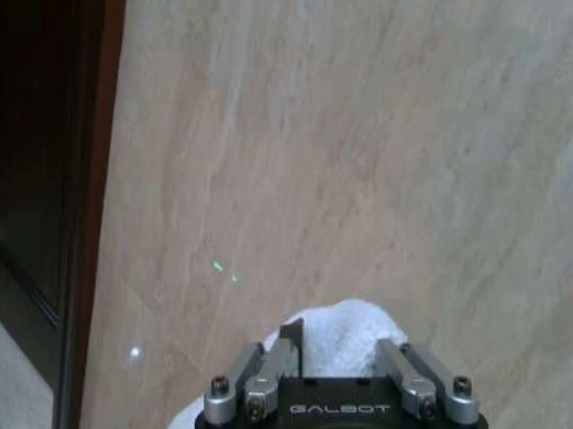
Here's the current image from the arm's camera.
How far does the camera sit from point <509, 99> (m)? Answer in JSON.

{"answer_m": 0.199}

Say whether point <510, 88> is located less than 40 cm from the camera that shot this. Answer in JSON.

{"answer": true}

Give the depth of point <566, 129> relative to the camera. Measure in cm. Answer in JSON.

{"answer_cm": 19.0}

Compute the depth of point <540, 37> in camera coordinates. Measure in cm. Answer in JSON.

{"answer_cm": 18.7}

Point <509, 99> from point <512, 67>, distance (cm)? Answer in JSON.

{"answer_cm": 1.3}

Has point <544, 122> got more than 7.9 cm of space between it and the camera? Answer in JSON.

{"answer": true}

